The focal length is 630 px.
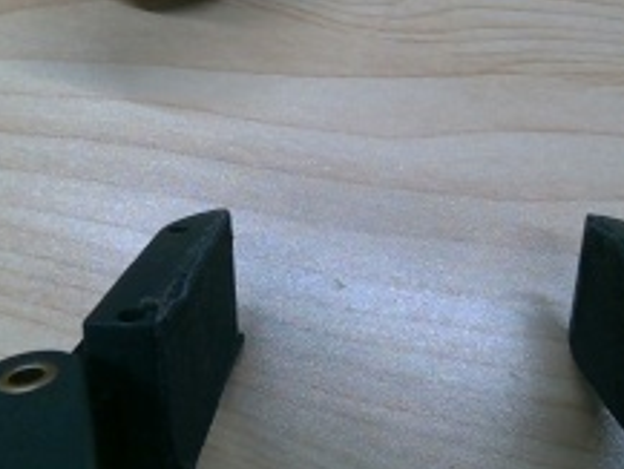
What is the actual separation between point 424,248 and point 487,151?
26 mm

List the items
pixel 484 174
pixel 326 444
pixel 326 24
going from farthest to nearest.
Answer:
pixel 326 24 > pixel 484 174 > pixel 326 444

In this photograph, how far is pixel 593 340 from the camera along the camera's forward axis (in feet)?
0.275

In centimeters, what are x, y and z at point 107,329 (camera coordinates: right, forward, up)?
(-2.1, 6.7, -1.0)

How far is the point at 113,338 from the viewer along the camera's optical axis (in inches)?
2.66

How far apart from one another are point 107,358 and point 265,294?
1.76 inches

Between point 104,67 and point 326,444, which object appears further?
point 104,67

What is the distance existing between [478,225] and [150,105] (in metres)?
0.072

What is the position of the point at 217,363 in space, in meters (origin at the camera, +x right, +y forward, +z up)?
(-0.013, 0.086, -0.018)

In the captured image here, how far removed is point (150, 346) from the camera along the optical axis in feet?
0.221

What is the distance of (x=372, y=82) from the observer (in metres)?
0.135

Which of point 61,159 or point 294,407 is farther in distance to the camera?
point 61,159

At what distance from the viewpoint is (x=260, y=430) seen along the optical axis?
99 millimetres

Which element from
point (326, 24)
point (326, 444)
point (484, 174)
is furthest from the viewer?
point (326, 24)

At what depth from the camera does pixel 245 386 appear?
0.103 metres

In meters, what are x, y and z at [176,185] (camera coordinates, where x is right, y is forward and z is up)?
(-0.026, 0.124, 0.010)

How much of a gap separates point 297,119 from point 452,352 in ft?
0.189

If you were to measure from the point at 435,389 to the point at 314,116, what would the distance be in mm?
61

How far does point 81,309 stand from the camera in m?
0.112

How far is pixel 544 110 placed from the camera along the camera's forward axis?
0.421 feet

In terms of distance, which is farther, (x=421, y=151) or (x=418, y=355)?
(x=421, y=151)

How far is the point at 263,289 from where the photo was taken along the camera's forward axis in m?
0.112

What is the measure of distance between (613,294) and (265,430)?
56mm
